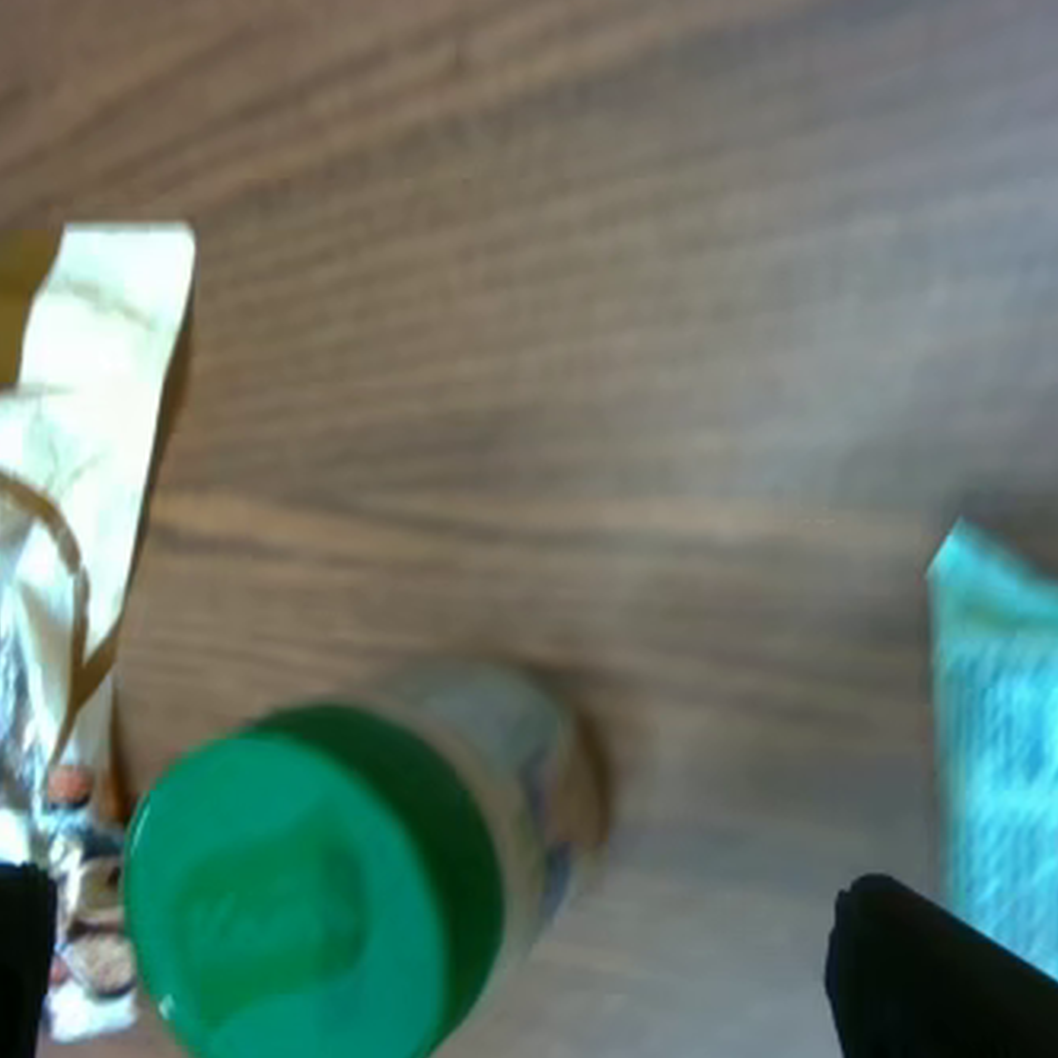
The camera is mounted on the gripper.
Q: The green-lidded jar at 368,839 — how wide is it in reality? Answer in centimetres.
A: 5.8
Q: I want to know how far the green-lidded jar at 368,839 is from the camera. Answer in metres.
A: 0.161
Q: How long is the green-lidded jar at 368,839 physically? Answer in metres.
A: 0.099
